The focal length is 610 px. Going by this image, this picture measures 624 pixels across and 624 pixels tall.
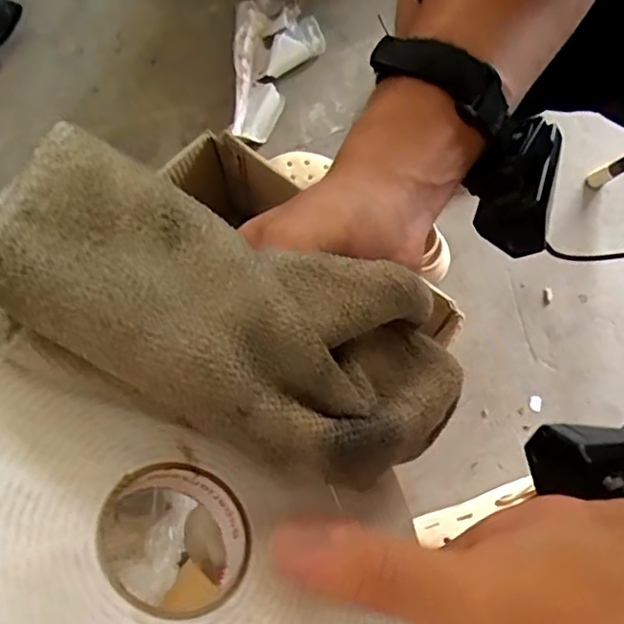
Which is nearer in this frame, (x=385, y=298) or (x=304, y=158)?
(x=385, y=298)

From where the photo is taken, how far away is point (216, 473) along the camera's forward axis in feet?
0.59

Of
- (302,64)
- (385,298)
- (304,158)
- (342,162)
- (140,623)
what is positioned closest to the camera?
(140,623)

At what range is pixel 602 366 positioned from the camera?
2.828 feet

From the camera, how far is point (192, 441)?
180 mm

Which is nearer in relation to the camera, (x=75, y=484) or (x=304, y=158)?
(x=75, y=484)

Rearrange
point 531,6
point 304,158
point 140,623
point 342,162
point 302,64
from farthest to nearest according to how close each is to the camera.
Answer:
point 302,64 > point 304,158 > point 531,6 > point 342,162 > point 140,623

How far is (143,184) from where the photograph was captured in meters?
0.17

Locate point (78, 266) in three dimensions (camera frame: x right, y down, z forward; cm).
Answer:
(-5.9, -1.1, 15.6)

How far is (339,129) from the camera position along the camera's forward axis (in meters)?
1.00

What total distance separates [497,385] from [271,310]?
73.9 centimetres

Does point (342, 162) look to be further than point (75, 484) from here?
Yes

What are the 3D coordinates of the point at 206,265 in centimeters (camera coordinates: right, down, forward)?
(-2.8, -1.2, 16.4)

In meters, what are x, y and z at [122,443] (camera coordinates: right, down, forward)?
(-0.053, 0.037, 0.170)

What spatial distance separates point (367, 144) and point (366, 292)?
0.09 m

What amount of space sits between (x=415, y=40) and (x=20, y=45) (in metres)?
0.97

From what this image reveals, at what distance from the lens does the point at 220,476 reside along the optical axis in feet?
0.59

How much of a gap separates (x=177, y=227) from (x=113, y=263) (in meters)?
0.02

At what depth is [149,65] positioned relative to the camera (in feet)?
3.47

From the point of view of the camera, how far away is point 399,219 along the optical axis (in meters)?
0.24

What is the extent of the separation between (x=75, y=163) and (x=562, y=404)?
2.692 ft

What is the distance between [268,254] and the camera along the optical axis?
0.18 m

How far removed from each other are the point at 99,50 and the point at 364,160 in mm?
1014
